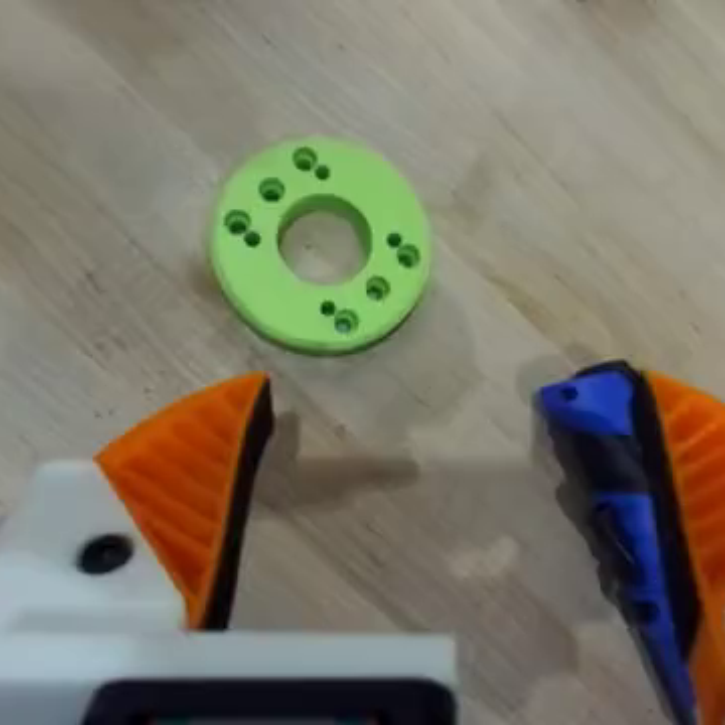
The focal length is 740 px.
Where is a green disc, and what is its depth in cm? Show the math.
Position in the image: (313, 174)
Edges: (216, 211), (426, 281)
Span in the image = √((426 - 216)² + (281 - 211)²) = 221 px
Actual span ≈ 8.8 cm
Distance = focal length × actual span / span in the image = 740 × 8.8 / 221 = 29.5 cm
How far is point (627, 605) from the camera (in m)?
0.315
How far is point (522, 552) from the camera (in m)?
0.319
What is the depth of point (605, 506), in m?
0.307
